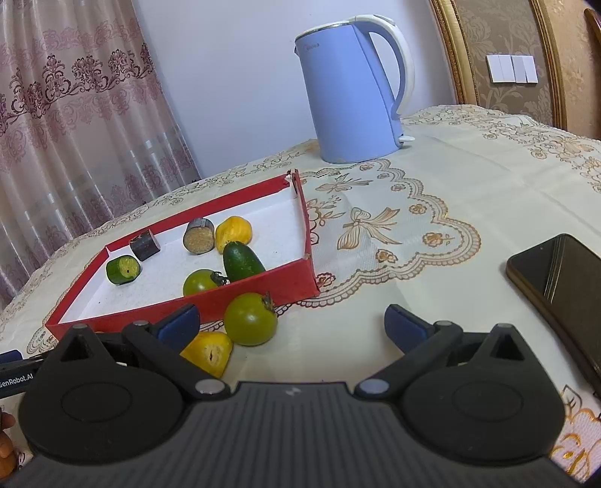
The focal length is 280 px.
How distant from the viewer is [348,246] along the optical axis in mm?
240

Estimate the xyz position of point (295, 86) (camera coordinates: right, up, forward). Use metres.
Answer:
(0.013, 0.615, 1.022)

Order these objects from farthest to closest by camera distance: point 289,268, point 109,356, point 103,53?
point 103,53
point 289,268
point 109,356

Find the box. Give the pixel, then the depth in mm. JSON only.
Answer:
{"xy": [263, 289], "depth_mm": 189}

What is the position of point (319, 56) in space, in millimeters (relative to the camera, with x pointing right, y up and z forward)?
(42, 277, 363)

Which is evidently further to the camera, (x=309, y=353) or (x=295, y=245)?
(x=295, y=245)

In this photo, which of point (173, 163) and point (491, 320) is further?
point (173, 163)

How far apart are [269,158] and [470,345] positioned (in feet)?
1.99

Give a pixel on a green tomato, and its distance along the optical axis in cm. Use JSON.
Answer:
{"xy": [251, 319], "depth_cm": 16.6}

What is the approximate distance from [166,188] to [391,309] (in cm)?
137.0

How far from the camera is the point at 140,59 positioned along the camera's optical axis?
1.07 metres

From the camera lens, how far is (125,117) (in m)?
1.05

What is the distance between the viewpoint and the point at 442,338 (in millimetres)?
74

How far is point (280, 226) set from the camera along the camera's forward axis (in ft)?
1.01

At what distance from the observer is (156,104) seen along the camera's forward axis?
118.8 centimetres

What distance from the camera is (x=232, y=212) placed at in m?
0.36

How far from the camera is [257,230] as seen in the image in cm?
31.5

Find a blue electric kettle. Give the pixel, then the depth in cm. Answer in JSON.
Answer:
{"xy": [353, 94], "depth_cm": 38.0}

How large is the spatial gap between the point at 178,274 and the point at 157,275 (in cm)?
3.8

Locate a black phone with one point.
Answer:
[564, 293]

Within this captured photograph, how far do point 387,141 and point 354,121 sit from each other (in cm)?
6.2
